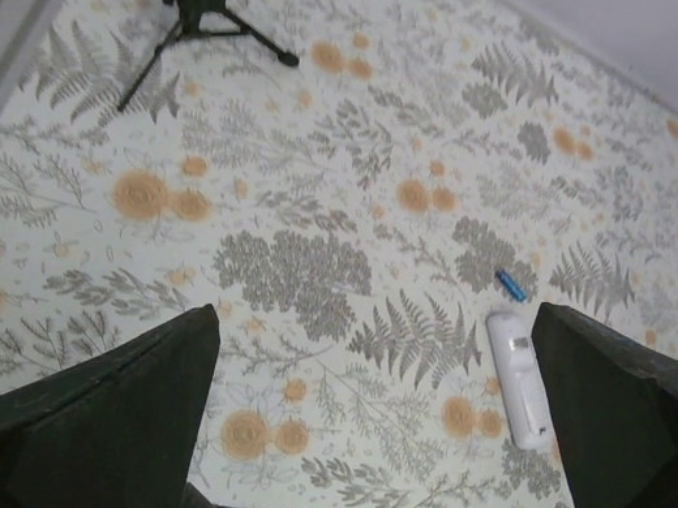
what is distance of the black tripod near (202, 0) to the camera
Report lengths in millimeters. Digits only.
496
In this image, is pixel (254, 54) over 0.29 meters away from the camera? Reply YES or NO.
YES
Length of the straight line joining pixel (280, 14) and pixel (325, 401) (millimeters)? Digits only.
413
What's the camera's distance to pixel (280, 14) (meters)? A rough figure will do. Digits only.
0.62
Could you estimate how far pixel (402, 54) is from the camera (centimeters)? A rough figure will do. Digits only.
68
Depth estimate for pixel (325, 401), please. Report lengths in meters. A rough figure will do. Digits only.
0.51
